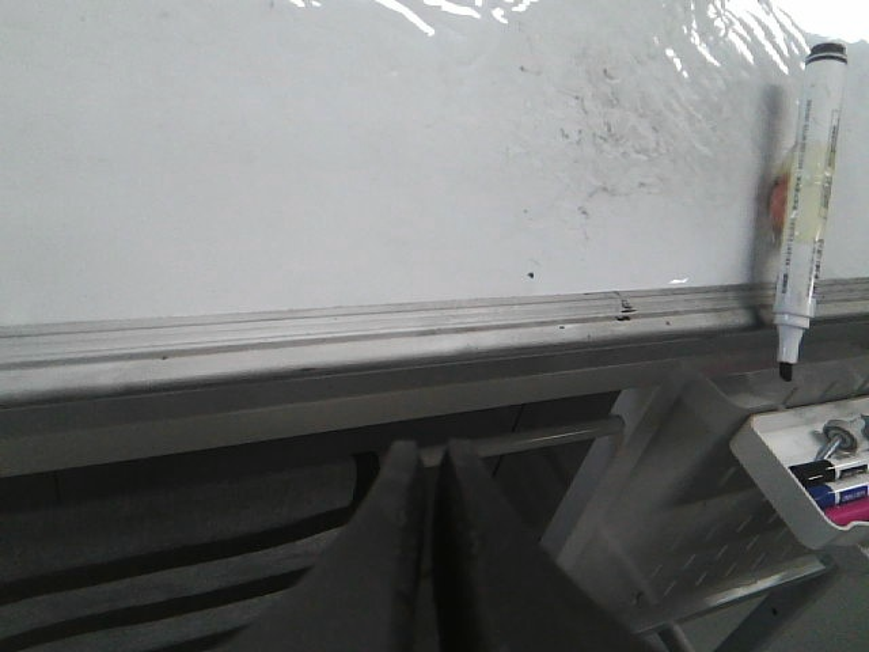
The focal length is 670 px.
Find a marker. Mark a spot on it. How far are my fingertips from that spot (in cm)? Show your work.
Where the fingertips would meet: at (433, 489), depth ≈ 11.6 cm
Marker: at (812, 163), depth ≈ 27.8 cm
Ahead = object depth − fingertip depth = 27.8 − 11.6 = 16.2 cm
Right of the fingertips ≈ 15.5 cm
Down from the fingertips ≈ -8.8 cm
Distance = √(ahead² + right² + down²) = √(16.2² + 15.5² + (-8.8)²) = 24.1 cm
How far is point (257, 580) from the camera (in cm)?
33.3
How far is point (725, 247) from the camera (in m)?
0.285
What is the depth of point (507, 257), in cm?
23.7
